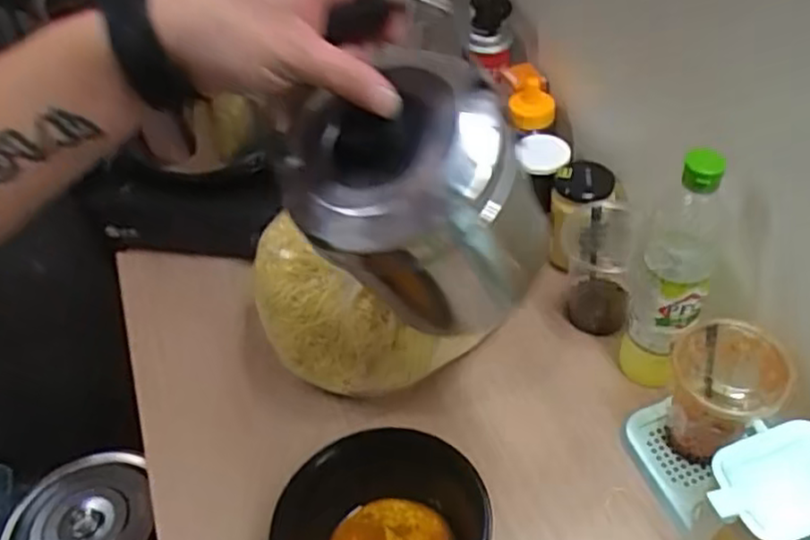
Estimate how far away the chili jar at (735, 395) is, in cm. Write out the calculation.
Edges: (708, 321), (708, 461)
Actual span ≈ 12.3 cm
Span in pixels = 461 - 321 = 140 px
Focal length ≈ 710 px
Depth = focal length · actual span / span in pixels = 710 · 12.3 / 140 = 62.4 cm
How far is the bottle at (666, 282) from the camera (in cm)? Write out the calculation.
Edges: (710, 148), (637, 384)
Actual span ≈ 21.9 cm
Span in pixels = √((710 - 637)² + (384 - 148)²) = 247 px
Depth = focal length · actual span / span in pixels = 710 · 21.9 / 247 = 63.0 cm
